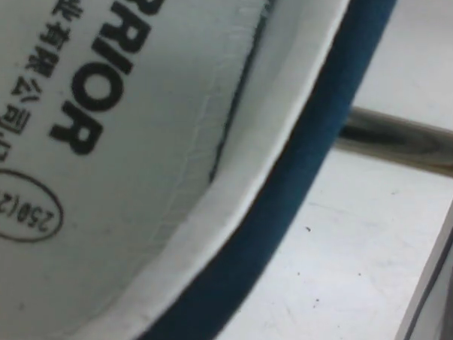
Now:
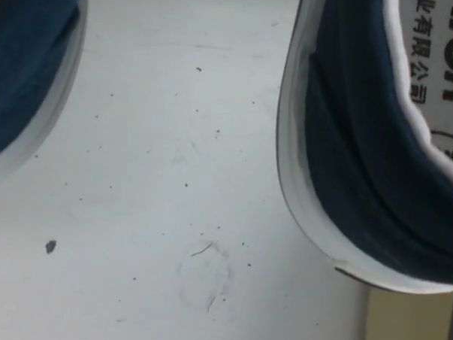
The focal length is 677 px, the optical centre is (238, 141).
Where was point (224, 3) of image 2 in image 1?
[347, 162]
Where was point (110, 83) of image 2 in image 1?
hidden
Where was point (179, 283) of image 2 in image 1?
out of view
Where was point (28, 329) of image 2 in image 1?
out of view
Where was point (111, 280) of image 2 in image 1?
out of view
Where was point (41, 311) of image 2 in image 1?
out of view
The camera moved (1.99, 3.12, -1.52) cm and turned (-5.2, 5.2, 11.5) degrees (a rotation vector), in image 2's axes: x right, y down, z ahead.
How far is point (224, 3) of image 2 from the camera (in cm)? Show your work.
In image 1: (347, 162)
Lens distortion: small
With the camera's turn undone = (347, 162) rotated by (5.2, -5.2, -11.5) degrees = (281, 85)
Shift in y = 85 - 3 = 82 px
Pixels from centre = 85 - 141 = -56 px
Depth = (focal length * move down - pixels from centre * move ahead) / shift = (677 * 3.12 - (-56) * (-1.52)) / 82 = (2112.24 - 85.12) / 82 = 2027.12 / 82 = 24.7 cm
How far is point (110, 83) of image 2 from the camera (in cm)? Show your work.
In image 1: hidden, so can't triangulate
Depth by eye ~ 23.4 cm
